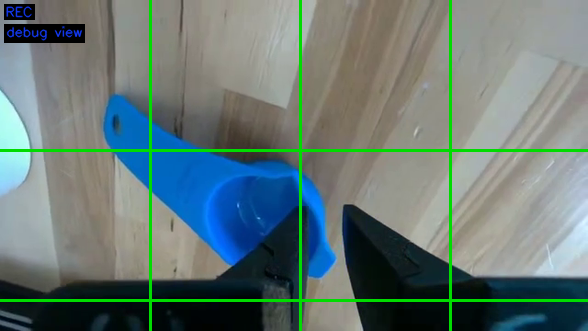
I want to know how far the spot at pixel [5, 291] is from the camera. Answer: Roughly 9.2 inches
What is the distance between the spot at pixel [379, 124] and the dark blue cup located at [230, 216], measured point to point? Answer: Roughly 3.5 inches
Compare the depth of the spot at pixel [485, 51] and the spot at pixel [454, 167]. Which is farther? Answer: The spot at pixel [454, 167]
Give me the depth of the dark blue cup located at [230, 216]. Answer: Roughly 6.0 inches
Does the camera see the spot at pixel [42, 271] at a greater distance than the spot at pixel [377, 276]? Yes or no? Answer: Yes
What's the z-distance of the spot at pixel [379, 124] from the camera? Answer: Roughly 5.8 inches
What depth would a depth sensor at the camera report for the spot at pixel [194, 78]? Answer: Roughly 5.8 inches
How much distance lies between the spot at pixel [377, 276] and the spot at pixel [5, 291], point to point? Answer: Roughly 12.0 inches
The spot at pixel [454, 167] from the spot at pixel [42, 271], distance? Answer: Roughly 11.6 inches
